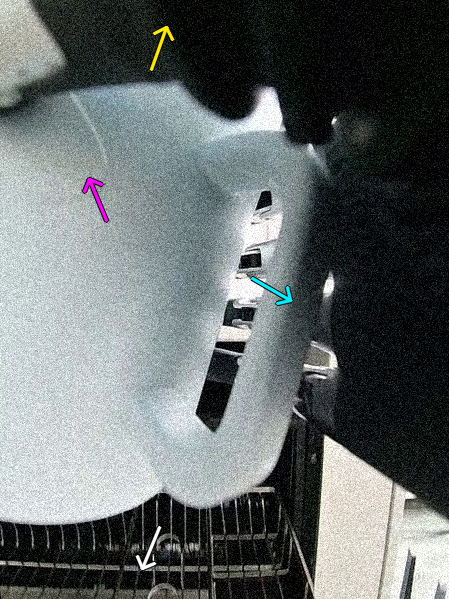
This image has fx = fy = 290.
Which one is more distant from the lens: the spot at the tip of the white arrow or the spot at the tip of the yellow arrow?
the spot at the tip of the white arrow
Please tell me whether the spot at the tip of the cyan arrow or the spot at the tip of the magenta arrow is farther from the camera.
the spot at the tip of the magenta arrow
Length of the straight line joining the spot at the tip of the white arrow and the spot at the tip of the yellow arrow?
23.4 in
